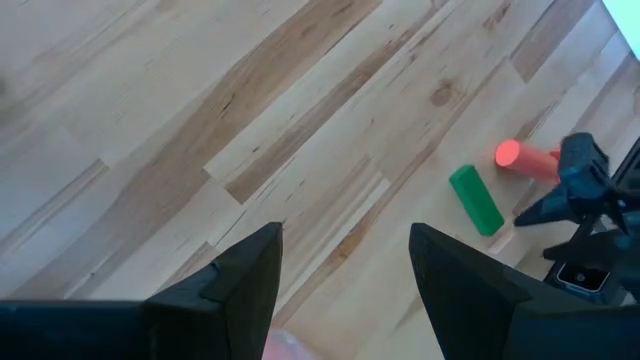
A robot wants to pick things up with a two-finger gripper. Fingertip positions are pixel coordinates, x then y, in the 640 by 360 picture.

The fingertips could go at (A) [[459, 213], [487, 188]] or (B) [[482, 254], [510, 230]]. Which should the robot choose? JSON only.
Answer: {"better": "A", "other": "misses"}

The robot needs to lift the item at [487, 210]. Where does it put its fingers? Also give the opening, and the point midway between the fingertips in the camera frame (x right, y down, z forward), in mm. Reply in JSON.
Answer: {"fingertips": [[445, 202], [499, 196]], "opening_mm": 74, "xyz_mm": [162, 18, 347]}

